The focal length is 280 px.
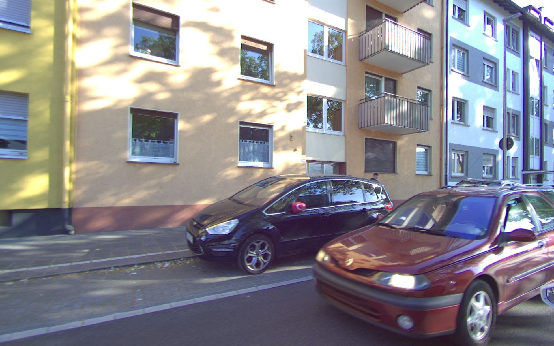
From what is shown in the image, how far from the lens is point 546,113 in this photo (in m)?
22.6

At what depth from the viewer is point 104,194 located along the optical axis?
7.43m

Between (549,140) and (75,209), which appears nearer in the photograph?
(75,209)

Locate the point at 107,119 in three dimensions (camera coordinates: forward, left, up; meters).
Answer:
(7.46, 4.52, 1.41)

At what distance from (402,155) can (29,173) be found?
13.6 meters

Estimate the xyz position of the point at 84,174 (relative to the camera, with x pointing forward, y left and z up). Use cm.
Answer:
(720, 493, 1)

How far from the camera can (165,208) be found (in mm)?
8156

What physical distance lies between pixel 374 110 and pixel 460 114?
8902mm

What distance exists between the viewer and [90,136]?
7.29 meters

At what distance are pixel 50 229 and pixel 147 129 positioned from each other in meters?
5.97

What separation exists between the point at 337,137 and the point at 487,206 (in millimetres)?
6976

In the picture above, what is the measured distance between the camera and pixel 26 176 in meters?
6.55

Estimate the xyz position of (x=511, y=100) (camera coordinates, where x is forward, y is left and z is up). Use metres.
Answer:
(19.41, -15.85, 4.89)

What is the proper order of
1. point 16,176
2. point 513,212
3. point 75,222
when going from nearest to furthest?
point 513,212 → point 16,176 → point 75,222

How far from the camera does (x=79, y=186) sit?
713cm

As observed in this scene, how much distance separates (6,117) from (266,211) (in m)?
6.67

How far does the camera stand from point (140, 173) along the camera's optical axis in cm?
787

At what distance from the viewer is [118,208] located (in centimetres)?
758

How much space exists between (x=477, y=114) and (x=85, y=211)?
65.9ft

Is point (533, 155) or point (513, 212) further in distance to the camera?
point (533, 155)

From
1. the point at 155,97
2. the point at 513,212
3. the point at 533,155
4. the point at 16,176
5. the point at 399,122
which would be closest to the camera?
the point at 513,212

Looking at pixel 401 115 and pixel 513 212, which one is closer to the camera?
pixel 513 212

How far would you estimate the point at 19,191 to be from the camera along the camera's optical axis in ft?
21.2
